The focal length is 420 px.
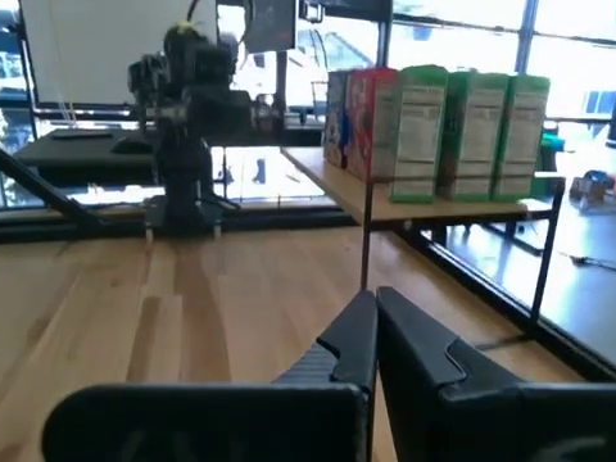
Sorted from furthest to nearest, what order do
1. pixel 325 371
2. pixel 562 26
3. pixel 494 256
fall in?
pixel 562 26, pixel 494 256, pixel 325 371

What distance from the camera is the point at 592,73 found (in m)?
3.962

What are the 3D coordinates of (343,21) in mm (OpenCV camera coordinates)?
(303, -1764, 3474)

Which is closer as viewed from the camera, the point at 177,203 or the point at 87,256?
the point at 87,256

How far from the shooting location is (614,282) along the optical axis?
250.0cm

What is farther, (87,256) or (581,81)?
(581,81)

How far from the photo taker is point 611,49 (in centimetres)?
389.5

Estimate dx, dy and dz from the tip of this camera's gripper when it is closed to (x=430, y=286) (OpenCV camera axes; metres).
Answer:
(0.149, 0.058, 0.448)

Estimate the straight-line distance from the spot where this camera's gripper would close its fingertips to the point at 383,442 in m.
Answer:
0.248

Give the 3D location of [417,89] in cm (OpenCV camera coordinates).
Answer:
(9.5, -12.2, 35.1)

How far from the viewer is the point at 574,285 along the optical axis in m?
2.463

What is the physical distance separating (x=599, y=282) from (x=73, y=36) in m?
3.810

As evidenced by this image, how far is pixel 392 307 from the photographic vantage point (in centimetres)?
8.8

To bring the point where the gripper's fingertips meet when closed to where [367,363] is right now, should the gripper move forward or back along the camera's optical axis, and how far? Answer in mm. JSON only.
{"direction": "back", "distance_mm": 44}

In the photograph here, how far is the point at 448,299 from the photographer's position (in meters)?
0.525

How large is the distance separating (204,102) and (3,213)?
514 millimetres

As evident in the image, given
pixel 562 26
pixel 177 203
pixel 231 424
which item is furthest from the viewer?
pixel 562 26

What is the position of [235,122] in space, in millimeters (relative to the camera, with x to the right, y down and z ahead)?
(-82, -125, 489)

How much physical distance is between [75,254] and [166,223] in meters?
0.137

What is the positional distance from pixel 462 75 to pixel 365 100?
12.0cm

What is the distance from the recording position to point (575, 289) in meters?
2.407

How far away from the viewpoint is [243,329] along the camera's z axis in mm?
454

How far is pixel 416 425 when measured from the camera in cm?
6.8

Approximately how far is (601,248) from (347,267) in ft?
10.805

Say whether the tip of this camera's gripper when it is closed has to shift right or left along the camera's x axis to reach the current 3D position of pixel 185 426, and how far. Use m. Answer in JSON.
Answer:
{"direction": "left", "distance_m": 0.029}

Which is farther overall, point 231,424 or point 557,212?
point 557,212

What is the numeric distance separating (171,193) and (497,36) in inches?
156.92
